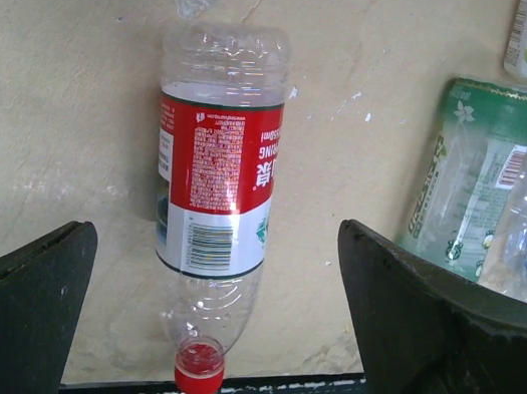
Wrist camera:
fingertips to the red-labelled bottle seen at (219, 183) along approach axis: 47 mm.
